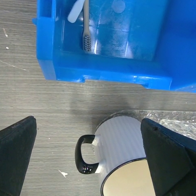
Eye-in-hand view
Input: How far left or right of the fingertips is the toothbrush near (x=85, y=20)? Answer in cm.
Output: left by 0.3
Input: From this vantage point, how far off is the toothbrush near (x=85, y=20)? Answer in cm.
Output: 20.4
